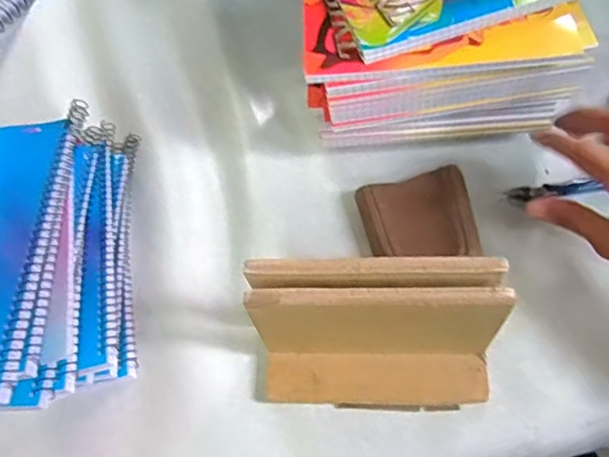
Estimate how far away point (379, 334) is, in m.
0.325
